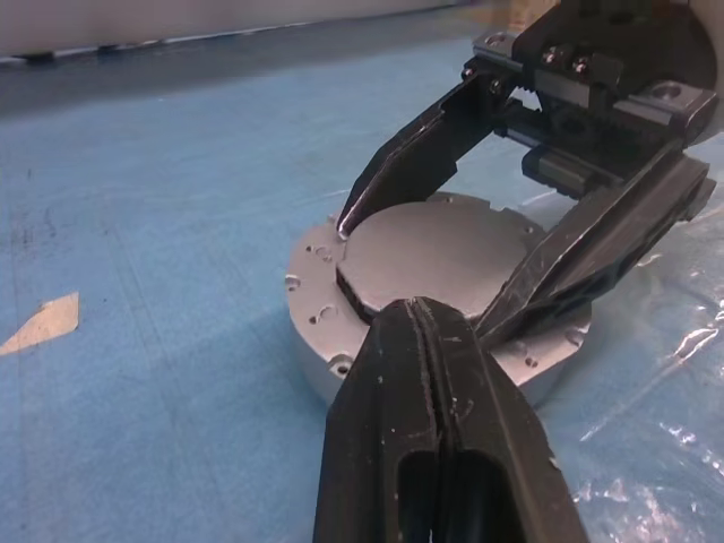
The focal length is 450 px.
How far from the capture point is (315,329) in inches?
4.92

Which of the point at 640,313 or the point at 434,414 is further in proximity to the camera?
the point at 640,313

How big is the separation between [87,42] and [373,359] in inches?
24.10

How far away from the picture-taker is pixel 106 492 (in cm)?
12.3

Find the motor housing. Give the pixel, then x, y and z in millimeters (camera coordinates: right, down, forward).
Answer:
[329,328], at (-8, 15, 125)

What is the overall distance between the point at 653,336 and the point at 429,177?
0.342ft

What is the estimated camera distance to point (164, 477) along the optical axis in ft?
0.415

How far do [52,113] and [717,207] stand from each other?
0.481 m

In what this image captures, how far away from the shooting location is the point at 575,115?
0.139m

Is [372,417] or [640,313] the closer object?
[372,417]

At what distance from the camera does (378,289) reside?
0.416 feet

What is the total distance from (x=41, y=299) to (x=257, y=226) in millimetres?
100

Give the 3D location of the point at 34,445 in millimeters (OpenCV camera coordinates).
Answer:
(-100, 52, 135)

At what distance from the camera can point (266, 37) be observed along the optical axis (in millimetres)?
577

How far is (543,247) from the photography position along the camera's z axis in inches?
4.35

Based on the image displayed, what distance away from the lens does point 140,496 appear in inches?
4.83

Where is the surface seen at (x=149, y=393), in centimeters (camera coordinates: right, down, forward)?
(-7.1, 3.9, 14.9)

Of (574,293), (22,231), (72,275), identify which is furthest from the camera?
(22,231)
